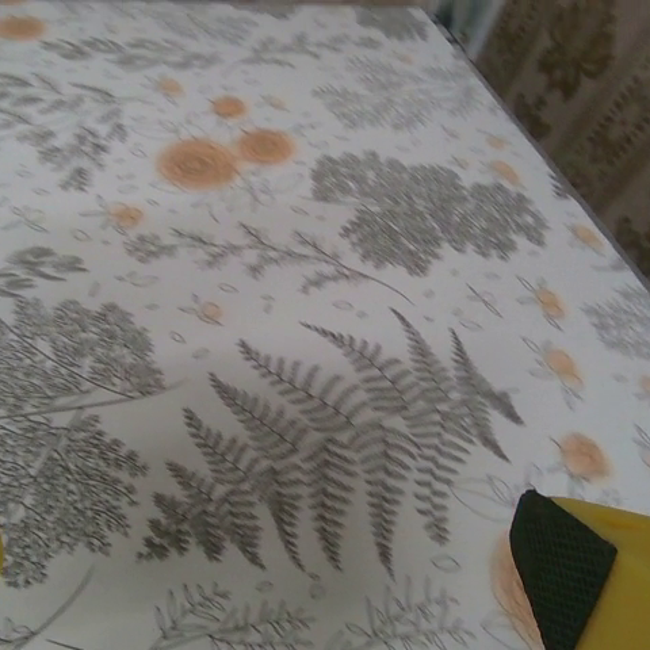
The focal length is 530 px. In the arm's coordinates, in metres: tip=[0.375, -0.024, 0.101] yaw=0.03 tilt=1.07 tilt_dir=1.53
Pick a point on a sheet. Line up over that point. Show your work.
Sheet: at (220, 291)
Where the gripper would land: (225, 604)
Offset right in the image ≈ -0.004 m
Offset up in the image ≈ 0.122 m
Image right, in the arm's axes = (cos(yaw), sin(yaw)) = (cos(0.03), sin(0.03)) = (1.000, 0.030)
Image up, in the arm's axes = (-sin(yaw), cos(yaw)) = (-0.030, 1.000)
Move = offset right × image right + offset up × image up = -0.004 × (1.000, 0.030) + 0.122 × (-0.030, 1.000) = (-0.008, 0.122) m
Target = tip + move = (0.375, -0.024) + (-0.008, 0.122) = (0.367, 0.098) m
Distance to move = √((-0.008)² + 0.122²) = 0.122 m
Lined up to begin with (within 0.02 m)? 0.122 ≥ 0.02, so no
